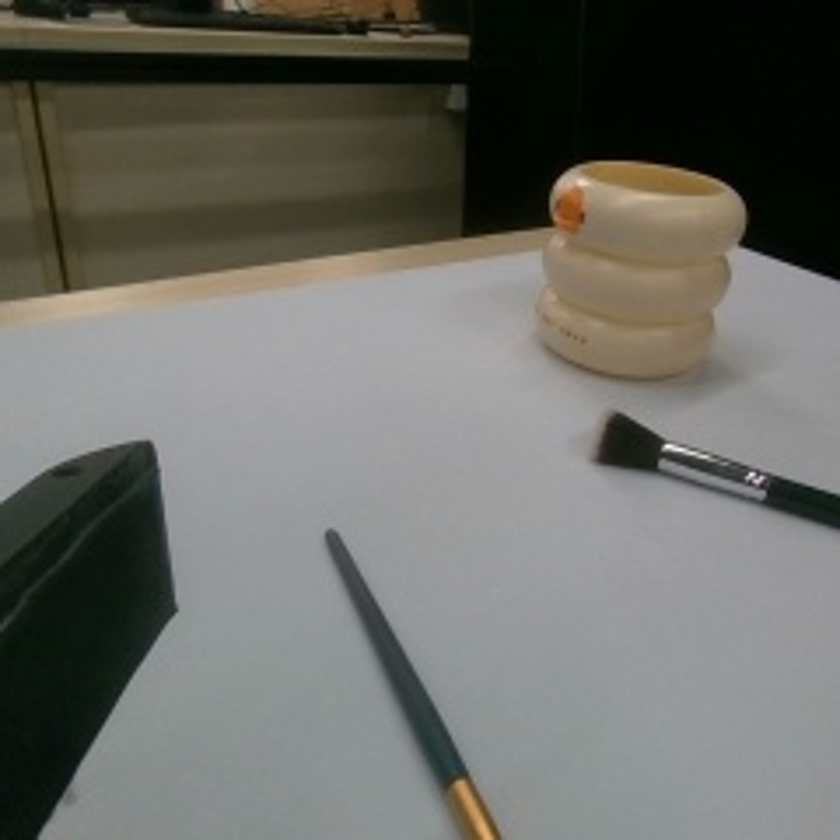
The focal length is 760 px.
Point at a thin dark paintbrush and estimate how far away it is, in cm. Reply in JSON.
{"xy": [404, 673], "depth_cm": 22.1}
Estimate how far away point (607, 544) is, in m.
0.286
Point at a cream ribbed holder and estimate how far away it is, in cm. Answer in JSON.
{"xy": [642, 267], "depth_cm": 38.1}
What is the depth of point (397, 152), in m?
1.810
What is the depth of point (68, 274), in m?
1.471
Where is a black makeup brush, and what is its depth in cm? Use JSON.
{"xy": [729, 470], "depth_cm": 32.1}
